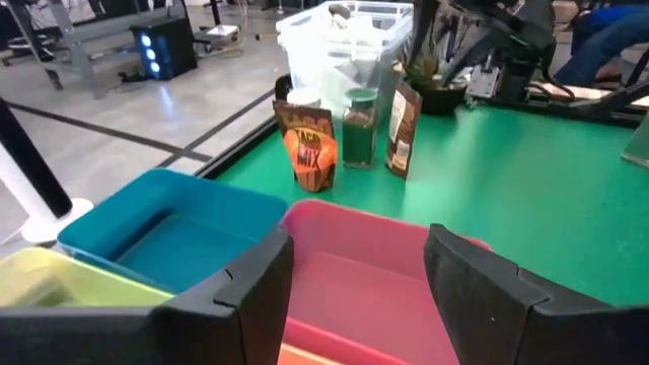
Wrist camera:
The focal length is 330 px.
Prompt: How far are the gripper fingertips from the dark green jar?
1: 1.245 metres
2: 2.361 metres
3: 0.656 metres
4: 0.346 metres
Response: 4

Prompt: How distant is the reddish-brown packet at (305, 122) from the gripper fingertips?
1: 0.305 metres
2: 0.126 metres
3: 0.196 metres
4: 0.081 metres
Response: 1

